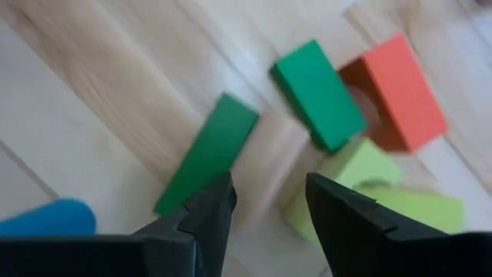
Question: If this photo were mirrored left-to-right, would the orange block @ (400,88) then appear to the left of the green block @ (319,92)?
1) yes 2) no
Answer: 1)

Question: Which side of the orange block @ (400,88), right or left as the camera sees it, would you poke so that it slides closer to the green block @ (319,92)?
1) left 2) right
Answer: 2)

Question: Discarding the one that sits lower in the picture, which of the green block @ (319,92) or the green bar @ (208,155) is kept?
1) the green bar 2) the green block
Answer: 2)

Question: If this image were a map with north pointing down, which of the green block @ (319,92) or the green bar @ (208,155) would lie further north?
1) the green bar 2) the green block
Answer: 1)

